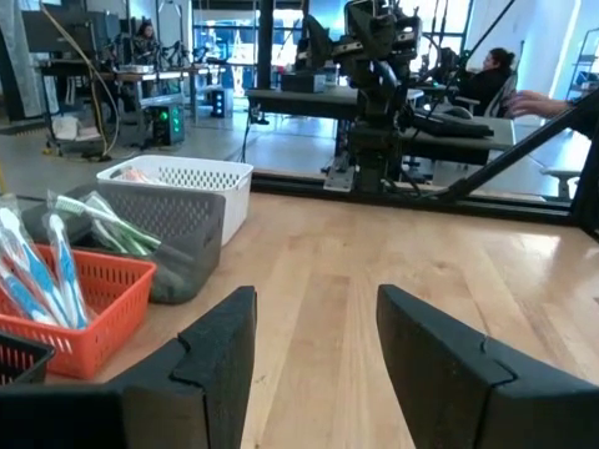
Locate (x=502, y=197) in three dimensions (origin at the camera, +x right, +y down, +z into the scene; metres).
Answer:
(0.378, -0.050, 0.776)

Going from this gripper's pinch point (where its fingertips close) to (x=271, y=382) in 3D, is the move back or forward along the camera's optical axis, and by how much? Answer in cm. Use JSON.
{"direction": "forward", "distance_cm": 21.5}

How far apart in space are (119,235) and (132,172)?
0.602 ft

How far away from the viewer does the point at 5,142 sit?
14.623 feet

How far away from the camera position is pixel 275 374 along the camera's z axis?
33.3cm

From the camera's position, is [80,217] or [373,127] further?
[373,127]

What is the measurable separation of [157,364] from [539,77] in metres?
5.30

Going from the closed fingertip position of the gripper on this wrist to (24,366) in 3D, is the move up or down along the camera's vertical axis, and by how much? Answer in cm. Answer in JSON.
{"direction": "down", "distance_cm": 7.9}

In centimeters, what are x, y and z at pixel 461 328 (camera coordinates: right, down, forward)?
(3.1, 2.0, 7.9)

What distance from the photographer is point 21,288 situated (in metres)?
0.33

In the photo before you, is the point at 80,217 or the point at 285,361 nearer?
the point at 285,361

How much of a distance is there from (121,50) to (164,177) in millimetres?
4528

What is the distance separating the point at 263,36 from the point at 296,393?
1.16 metres

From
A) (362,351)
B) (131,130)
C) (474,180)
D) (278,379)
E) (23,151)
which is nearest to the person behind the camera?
(278,379)

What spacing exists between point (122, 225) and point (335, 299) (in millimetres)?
258

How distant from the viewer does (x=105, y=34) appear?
4110mm

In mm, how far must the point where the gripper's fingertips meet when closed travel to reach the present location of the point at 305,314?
315

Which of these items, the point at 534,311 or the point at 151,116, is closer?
the point at 534,311

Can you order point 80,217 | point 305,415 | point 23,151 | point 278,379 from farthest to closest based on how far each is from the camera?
point 23,151, point 80,217, point 278,379, point 305,415

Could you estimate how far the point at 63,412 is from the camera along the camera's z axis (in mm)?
35

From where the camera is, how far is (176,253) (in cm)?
39.0

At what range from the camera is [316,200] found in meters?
0.76

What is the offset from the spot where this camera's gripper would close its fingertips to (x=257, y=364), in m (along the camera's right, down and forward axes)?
(-0.040, 0.100, 0.232)

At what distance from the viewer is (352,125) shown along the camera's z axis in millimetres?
733

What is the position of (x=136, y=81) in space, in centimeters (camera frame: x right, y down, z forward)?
(-188.1, -164.6, 455.2)

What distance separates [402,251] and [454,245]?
90mm

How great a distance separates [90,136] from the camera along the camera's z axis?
4.32m
